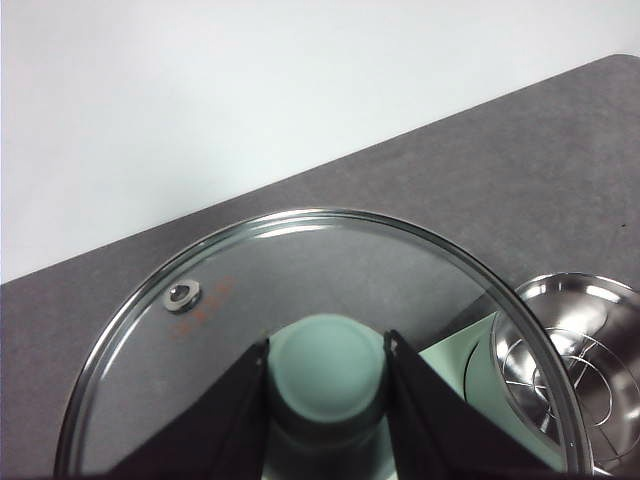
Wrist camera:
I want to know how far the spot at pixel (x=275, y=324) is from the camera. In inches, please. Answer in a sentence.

Measured from the camera, the spot at pixel (x=275, y=324) is 6.3 in away.

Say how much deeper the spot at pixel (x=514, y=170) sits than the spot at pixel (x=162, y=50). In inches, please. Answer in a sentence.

From the viewpoint, the spot at pixel (x=514, y=170) is farther than the spot at pixel (x=162, y=50) by approximately 8.9 in.

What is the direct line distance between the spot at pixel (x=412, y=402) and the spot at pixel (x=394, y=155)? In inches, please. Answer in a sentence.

The 3D distance between the spot at pixel (x=412, y=402) and the spot at pixel (x=394, y=155) comes to 24.0 in.

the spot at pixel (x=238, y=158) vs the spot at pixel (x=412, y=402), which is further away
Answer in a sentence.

Depth comparison of the spot at pixel (x=238, y=158) and the spot at pixel (x=412, y=402): the farther is the spot at pixel (x=238, y=158).

